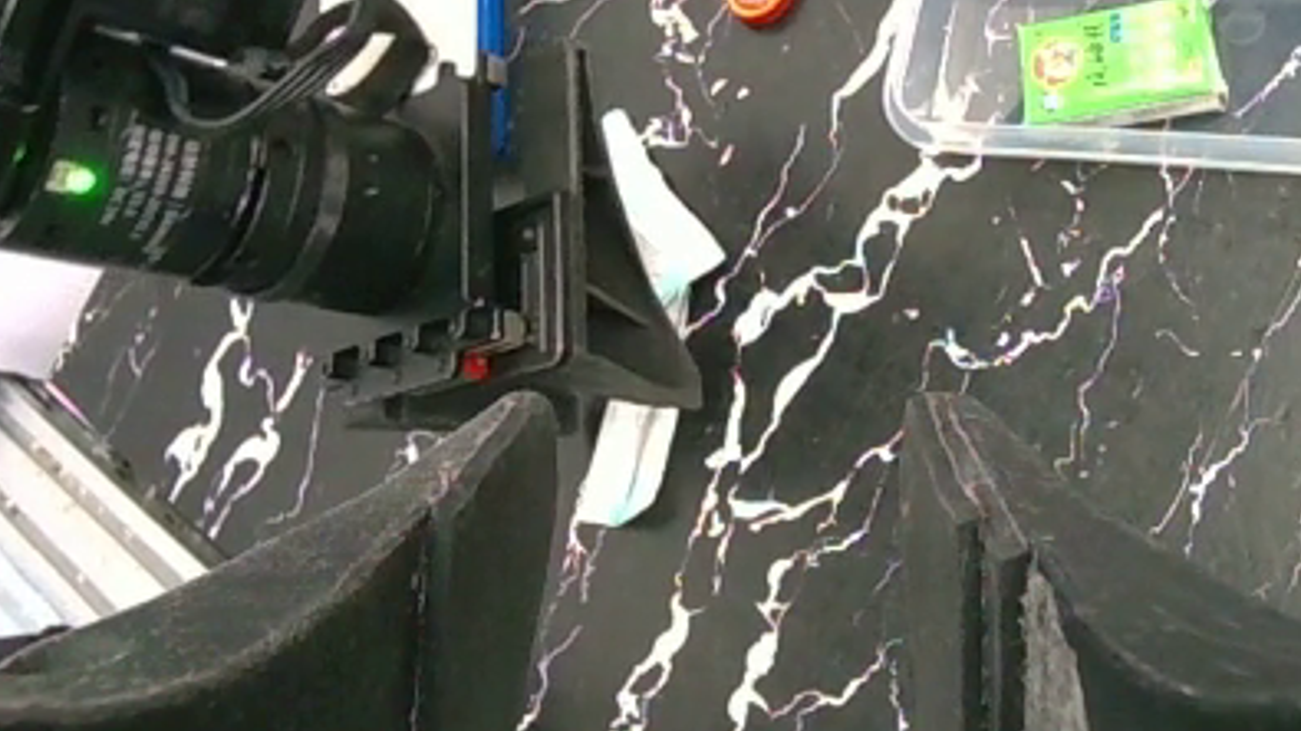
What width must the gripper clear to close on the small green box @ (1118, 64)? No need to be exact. Just about 3cm.
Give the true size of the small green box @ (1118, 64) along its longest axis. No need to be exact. Roughly 5cm.
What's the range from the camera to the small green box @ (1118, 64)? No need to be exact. Roughly 38cm.
